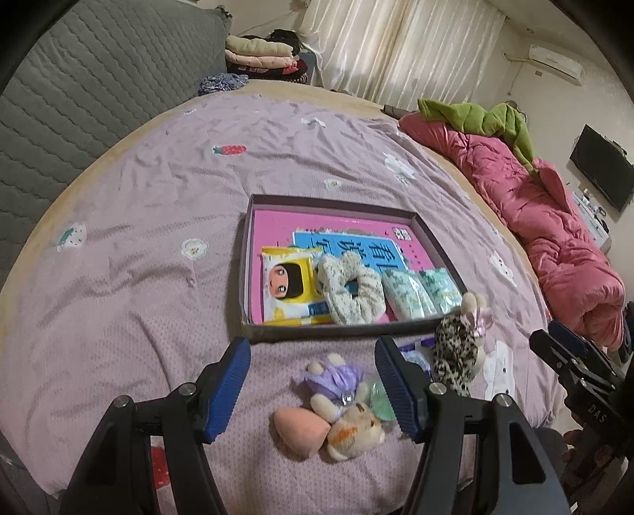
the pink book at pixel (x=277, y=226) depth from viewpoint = 0.352 m
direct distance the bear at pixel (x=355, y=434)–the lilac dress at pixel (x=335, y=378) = 0.055 m
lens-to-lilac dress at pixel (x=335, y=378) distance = 0.205 m
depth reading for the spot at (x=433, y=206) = 0.492 m
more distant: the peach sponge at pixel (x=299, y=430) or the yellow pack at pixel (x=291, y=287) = The yellow pack
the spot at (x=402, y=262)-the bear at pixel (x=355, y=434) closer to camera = The bear at pixel (x=355, y=434)
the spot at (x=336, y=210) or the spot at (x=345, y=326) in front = The spot at (x=345, y=326)
